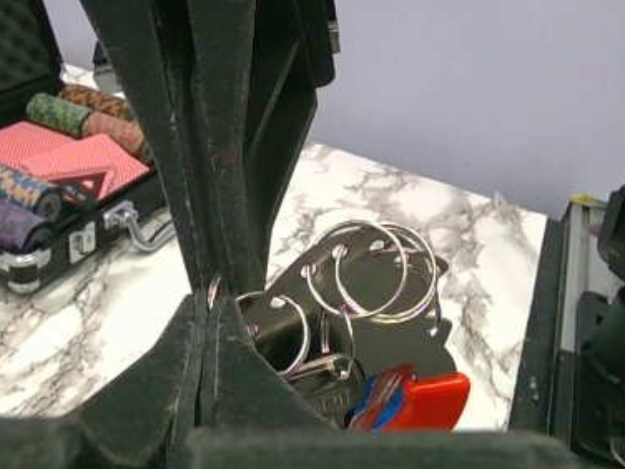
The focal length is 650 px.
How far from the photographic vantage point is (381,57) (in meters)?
0.76

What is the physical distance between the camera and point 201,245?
0.15 meters

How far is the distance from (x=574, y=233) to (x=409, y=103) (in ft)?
0.75

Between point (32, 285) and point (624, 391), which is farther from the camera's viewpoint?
point (624, 391)

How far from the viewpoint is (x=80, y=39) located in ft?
2.90

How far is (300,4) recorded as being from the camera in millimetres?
179

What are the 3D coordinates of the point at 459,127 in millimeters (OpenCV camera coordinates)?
(166, -123, 766)

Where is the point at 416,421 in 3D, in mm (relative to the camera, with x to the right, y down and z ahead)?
(24, 43, 154)

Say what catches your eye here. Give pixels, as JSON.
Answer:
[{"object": "red crescent", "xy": [426, 401]}]

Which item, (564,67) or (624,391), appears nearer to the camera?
(624,391)

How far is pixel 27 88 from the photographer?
66.2cm

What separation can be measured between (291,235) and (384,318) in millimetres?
440

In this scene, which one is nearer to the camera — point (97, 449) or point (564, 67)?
point (97, 449)

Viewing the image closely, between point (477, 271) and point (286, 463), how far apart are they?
586 mm

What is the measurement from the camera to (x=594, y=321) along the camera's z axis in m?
0.55

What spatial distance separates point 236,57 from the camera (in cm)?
14.6

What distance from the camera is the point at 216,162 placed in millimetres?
151
